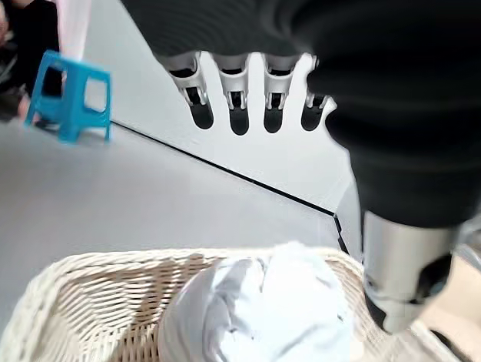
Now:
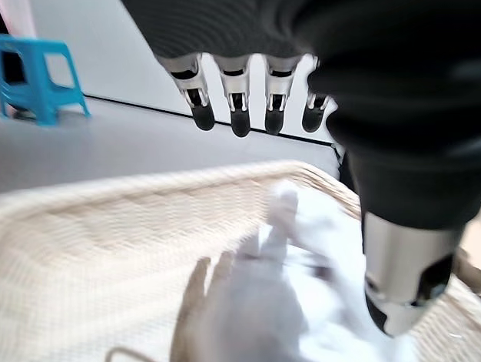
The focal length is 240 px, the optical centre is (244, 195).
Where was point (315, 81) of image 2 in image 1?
on the gripper
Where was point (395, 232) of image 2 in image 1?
on the gripper
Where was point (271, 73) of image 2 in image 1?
on the gripper
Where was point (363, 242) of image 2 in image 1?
on the gripper
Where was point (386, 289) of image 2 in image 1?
on the gripper
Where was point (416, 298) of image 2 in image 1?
on the gripper
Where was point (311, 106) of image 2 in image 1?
on the gripper
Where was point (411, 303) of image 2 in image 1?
on the gripper
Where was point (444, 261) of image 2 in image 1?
on the gripper
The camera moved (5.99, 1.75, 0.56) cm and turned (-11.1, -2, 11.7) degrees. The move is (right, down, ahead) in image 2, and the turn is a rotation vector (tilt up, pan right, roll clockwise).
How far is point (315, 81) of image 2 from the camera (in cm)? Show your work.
In image 1: it moves with the camera, so can't triangulate
Depth by eye ~ 6.3 cm
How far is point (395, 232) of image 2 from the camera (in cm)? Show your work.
In image 1: it moves with the camera, so can't triangulate
Depth by eye ~ 7.2 cm
